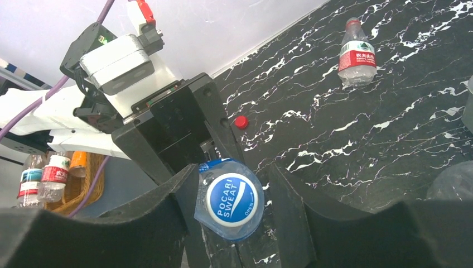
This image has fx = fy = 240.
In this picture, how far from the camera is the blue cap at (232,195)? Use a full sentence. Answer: The blue cap at (232,195) lies at roughly 5.2 in from the camera.
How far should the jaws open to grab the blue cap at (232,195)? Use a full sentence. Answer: From the image, the width of the blue cap at (232,195) is estimated at 1.1 in.
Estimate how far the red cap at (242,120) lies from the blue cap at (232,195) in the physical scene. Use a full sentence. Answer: The Euclidean distance from the blue cap at (232,195) to the red cap at (242,120) measures 19.1 in.
